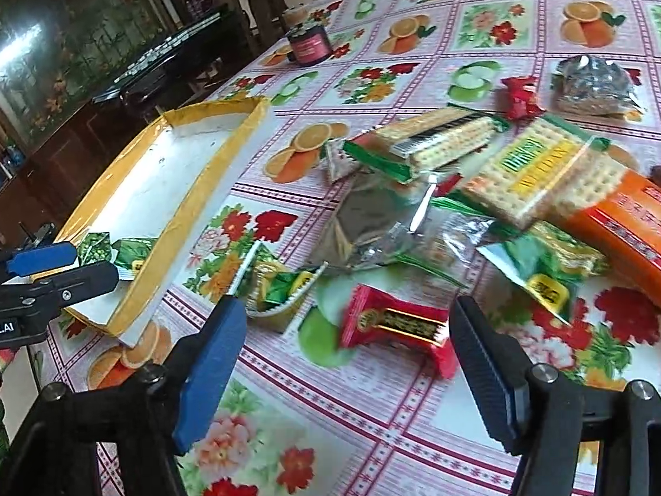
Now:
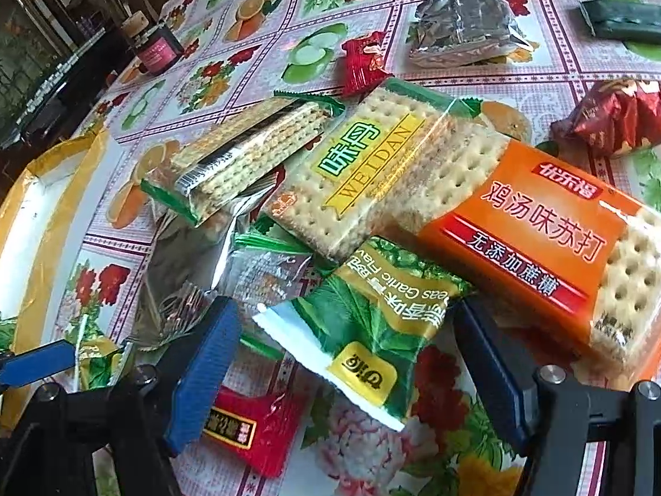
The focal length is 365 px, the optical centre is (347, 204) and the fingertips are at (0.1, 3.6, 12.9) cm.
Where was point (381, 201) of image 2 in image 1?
[548, 193]
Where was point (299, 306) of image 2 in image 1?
[506, 246]
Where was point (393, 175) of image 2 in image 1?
[556, 177]
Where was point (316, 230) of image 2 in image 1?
[505, 204]
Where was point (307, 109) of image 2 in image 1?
[485, 121]
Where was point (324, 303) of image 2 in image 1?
[521, 247]
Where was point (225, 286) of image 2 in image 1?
[424, 230]
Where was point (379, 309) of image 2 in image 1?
[550, 256]
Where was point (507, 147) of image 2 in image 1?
[626, 173]
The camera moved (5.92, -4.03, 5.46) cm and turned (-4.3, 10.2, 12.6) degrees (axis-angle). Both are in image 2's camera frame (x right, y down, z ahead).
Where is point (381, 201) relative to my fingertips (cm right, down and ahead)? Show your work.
Same point in image 1: (548, 193)
Lens distortion: too large to triangulate
Depth by eye ~ 14.2 cm
Right of the camera = (x - centre x) * depth / focal length = (381 - 347) * 14.2 / 365 = 1.3 cm
Down from the camera = (y - centre y) * depth / focal length = (201 - 204) * 14.2 / 365 = -0.1 cm
From the fingertips = (right, down, depth) - fingertips = (1.3, -0.1, 14.2) - (0.1, 3.6, 12.9) = (1.2, -3.7, 1.3) cm
Would the fingertips close on that exact spot? no
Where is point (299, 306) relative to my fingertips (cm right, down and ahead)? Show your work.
Same point in image 1: (506, 246)
Lens distortion: too large to triangulate
Depth by eye ~ 11.7 cm
Right of the camera = (x - centre x) * depth / focal length = (299 - 347) * 11.7 / 365 = -1.5 cm
Down from the camera = (y - centre y) * depth / focal length = (306 - 204) * 11.7 / 365 = 3.3 cm
From the fingertips = (right, down, depth) - fingertips = (-1.5, 3.3, 11.7) - (0.1, 3.6, 12.9) = (-1.6, -0.3, -1.2) cm
Would the fingertips close on that exact spot? yes
